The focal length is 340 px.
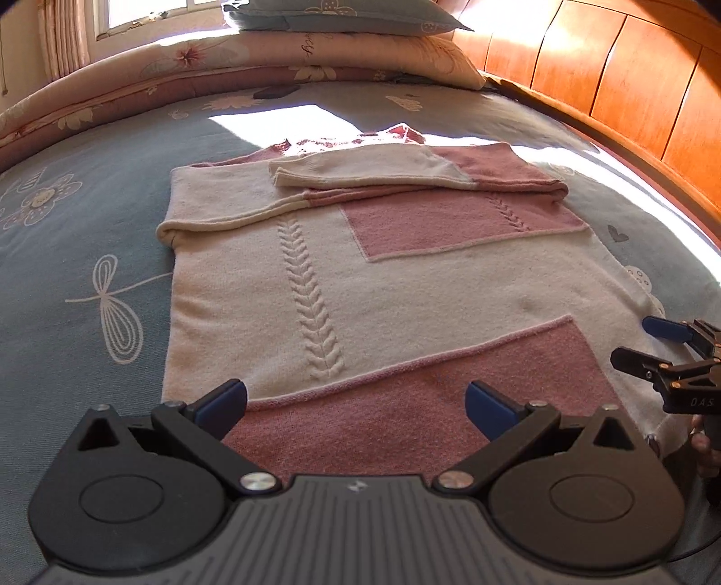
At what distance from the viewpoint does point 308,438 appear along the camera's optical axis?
16.9 cm

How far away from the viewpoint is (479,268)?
27.0cm

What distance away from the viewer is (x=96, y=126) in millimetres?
644

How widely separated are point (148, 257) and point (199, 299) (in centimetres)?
9.5

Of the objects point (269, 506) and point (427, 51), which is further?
point (427, 51)

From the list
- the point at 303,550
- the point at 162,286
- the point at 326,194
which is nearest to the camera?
the point at 303,550

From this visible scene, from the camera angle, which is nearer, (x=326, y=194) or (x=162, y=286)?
(x=162, y=286)

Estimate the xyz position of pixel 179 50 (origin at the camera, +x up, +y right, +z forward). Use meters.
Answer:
(0.680, -0.475, 0.610)

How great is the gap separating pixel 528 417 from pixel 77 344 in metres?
0.289

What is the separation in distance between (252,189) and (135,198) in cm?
16.0

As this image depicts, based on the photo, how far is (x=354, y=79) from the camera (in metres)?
0.853

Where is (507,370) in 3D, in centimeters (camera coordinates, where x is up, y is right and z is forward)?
(-4.4, 9.9, 20.2)

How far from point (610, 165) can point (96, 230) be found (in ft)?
3.152

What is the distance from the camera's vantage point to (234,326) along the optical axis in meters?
0.215

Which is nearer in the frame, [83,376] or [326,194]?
[83,376]

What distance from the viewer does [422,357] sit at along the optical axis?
20.4 centimetres

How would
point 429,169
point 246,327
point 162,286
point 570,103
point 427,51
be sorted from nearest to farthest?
point 246,327 → point 162,286 → point 429,169 → point 570,103 → point 427,51

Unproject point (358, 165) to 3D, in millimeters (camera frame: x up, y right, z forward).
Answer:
(162, 2, 370)

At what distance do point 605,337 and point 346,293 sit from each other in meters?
0.220

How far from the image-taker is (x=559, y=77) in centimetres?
71.2

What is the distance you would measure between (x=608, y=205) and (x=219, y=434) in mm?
573

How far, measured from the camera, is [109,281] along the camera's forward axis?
238mm

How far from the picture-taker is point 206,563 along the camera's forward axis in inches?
1.36
